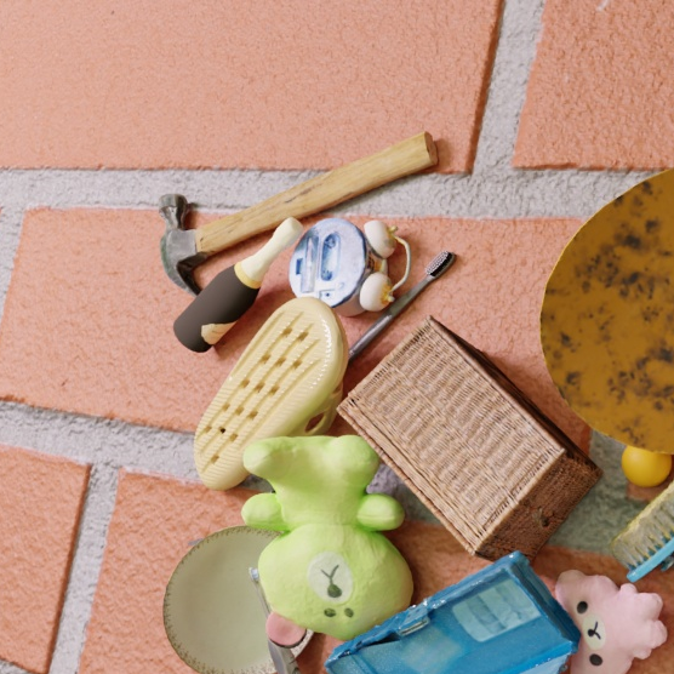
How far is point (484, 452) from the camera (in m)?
0.878
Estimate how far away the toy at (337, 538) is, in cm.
98.4
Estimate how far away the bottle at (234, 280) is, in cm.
110.1
